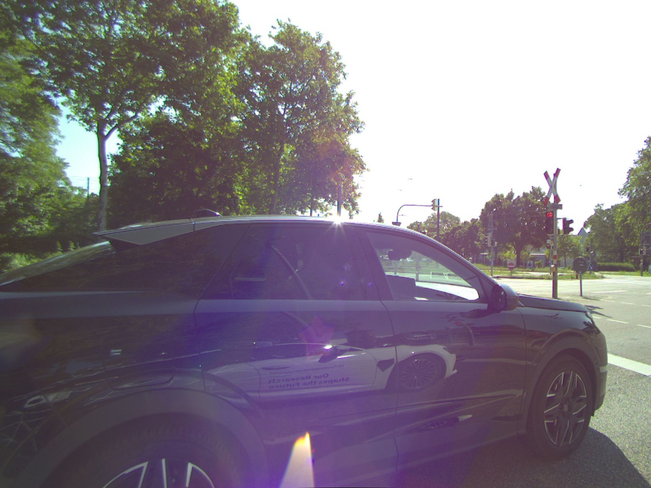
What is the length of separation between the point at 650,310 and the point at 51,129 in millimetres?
25139

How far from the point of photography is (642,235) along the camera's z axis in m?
44.7

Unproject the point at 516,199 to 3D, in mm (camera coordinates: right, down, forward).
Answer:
(30076, -6739, 61429)

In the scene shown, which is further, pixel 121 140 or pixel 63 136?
pixel 63 136

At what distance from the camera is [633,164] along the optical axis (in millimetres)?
50872

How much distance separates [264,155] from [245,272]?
60.9 ft

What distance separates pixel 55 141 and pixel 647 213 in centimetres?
5542

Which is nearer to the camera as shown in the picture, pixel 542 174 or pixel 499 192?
pixel 542 174

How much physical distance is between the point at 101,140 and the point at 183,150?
10828mm

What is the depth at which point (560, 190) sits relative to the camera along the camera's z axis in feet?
44.8

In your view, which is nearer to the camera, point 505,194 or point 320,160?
point 320,160

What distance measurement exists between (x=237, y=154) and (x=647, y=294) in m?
21.3

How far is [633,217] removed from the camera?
2075 inches

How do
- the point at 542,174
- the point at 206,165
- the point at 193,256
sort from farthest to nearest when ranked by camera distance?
1. the point at 206,165
2. the point at 542,174
3. the point at 193,256

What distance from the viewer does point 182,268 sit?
185 cm

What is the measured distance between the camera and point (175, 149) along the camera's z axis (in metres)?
25.2

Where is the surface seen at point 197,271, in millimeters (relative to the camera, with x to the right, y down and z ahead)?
(-581, 119, 1867)

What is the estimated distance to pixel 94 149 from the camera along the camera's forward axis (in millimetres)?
16664

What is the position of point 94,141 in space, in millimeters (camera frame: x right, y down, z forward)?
(-9095, -3882, 16444)

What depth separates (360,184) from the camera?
35026 millimetres

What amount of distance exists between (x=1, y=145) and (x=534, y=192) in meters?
65.2

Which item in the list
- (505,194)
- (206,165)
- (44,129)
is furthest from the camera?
(505,194)

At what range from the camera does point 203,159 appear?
26442 mm
